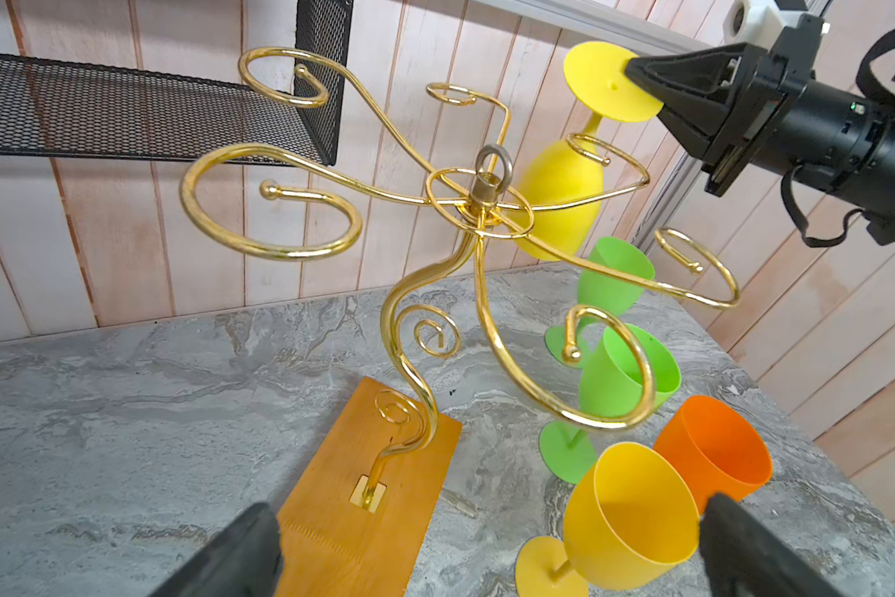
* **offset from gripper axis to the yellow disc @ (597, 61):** 0.075m to the right / 0.074m up.
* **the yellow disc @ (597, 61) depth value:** 0.301m.
